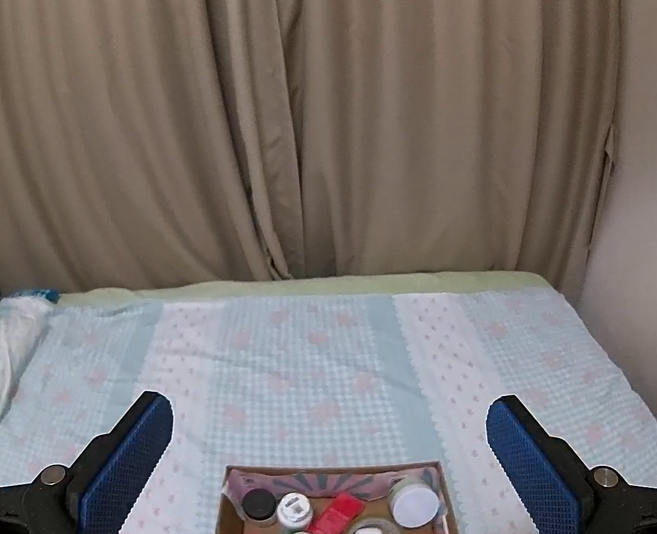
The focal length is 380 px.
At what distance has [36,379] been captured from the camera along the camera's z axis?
0.68m

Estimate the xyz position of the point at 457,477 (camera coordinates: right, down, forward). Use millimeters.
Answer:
(217, 345, 529)

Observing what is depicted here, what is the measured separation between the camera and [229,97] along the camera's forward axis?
741mm

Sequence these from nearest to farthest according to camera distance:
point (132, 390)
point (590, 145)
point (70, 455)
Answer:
point (70, 455), point (132, 390), point (590, 145)

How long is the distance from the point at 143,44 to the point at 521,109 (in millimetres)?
903

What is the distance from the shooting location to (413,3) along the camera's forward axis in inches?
26.60

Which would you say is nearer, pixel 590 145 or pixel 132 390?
pixel 132 390

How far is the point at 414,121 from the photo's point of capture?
2.707ft

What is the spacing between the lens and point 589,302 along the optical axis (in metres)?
1.01

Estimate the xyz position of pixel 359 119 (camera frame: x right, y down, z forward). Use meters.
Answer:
(0.070, -0.345, 0.831)

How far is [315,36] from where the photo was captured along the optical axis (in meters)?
0.70

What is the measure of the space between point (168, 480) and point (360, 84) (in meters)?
0.89

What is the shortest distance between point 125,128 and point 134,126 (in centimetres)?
2.7

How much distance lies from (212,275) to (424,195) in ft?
1.96

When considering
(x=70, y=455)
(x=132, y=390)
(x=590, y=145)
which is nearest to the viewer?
(x=70, y=455)

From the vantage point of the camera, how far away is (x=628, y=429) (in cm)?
54.3

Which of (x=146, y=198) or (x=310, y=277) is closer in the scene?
(x=146, y=198)

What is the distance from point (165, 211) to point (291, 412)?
1.857ft

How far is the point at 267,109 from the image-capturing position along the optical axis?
79.0cm

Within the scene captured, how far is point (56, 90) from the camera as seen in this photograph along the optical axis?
640 mm

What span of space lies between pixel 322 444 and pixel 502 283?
712 mm

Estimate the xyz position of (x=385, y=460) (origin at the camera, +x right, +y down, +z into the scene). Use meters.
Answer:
(0.096, 0.322, 0.567)

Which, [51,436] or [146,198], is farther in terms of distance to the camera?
[146,198]
